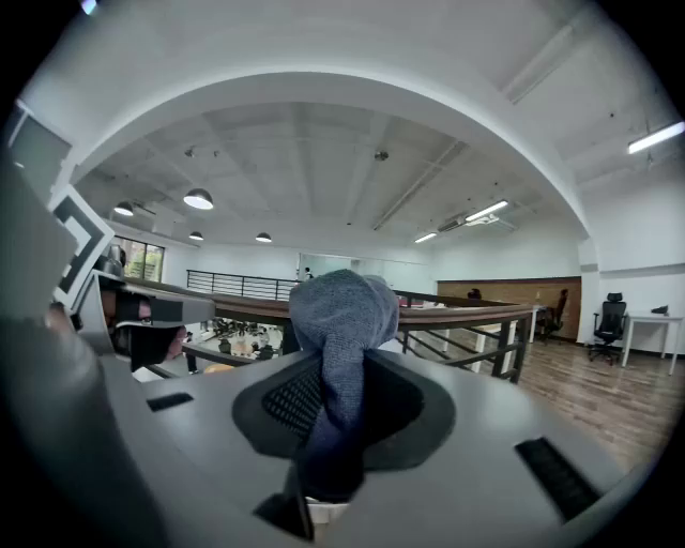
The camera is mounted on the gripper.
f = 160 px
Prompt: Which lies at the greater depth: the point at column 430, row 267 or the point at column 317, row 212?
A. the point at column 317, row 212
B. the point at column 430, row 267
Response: B. the point at column 430, row 267

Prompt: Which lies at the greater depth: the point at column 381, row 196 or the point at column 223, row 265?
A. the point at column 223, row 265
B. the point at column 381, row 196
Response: A. the point at column 223, row 265

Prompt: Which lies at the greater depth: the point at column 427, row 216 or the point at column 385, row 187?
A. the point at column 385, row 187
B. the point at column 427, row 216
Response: B. the point at column 427, row 216

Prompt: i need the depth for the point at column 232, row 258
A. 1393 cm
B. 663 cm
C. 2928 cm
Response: B. 663 cm

